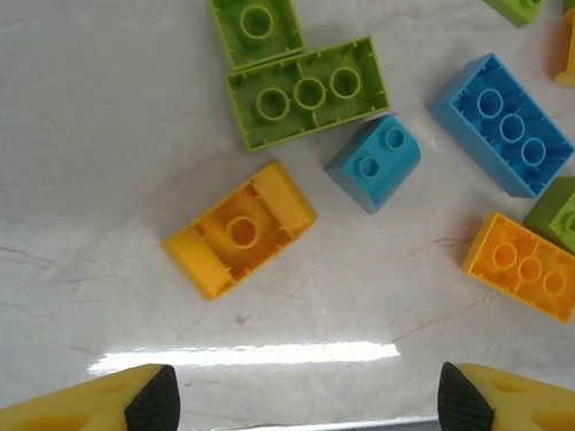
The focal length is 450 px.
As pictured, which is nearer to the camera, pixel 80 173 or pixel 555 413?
pixel 555 413

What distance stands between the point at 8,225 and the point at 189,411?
112 mm

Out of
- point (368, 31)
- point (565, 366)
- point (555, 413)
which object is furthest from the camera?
point (565, 366)

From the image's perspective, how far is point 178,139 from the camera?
0.644ft

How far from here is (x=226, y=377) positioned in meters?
0.208

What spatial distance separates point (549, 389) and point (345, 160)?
0.127m

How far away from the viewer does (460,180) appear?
221 millimetres

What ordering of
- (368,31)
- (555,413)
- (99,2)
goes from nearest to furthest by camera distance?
1. (555,413)
2. (99,2)
3. (368,31)

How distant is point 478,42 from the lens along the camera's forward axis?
21.7 cm

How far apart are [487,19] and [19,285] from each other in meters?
0.248

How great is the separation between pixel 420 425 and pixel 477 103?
166 mm

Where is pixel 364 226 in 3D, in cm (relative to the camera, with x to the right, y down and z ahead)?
(3.7, 0.5, 21.4)

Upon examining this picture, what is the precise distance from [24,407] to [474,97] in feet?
0.652

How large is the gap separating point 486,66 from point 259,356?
0.171 m

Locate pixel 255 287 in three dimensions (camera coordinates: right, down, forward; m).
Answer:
(-0.014, 0.033, 0.207)

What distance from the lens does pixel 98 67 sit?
18.8 cm

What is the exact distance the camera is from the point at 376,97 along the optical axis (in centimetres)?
19.2

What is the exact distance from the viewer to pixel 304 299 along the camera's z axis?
21.2 cm

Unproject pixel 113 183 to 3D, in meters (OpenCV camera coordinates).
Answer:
(-0.074, -0.014, 0.193)

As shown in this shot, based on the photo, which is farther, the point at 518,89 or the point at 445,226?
the point at 445,226

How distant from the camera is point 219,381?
0.682ft

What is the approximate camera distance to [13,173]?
0.610 ft

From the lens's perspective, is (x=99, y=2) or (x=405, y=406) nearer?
(x=99, y=2)
